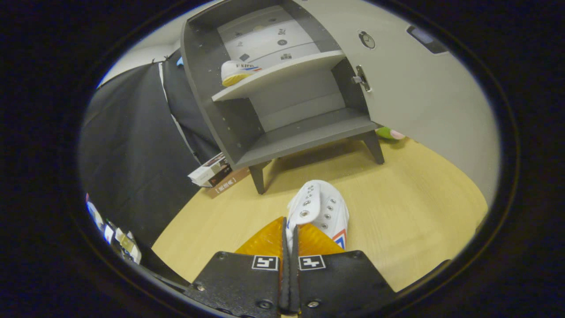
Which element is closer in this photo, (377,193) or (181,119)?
(377,193)

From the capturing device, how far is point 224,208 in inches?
14.31

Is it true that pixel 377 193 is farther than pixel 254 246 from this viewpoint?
Yes

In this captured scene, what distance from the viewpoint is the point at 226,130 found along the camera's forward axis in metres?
0.318

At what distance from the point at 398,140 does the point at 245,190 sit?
20.14 inches

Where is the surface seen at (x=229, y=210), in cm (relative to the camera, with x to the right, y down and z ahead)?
(-15.3, 14.0, 34.4)

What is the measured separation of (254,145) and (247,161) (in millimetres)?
126

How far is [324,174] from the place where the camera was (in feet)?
1.140

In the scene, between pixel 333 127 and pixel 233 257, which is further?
pixel 333 127

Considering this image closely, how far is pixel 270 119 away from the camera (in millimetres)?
512

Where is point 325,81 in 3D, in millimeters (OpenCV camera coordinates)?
(131, -328, 411)

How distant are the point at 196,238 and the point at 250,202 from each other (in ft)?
0.643

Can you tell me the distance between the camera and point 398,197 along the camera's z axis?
0.648 ft

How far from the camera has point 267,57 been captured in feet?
1.312

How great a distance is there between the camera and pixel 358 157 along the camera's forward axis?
35.7cm

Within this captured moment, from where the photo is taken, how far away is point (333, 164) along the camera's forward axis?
1.223ft

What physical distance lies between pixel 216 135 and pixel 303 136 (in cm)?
19.3

